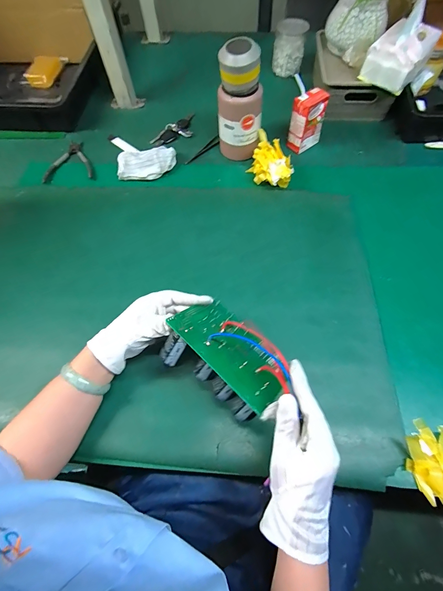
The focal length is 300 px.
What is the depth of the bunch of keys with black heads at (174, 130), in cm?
73.1
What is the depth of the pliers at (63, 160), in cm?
68.5
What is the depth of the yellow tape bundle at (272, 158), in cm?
62.7
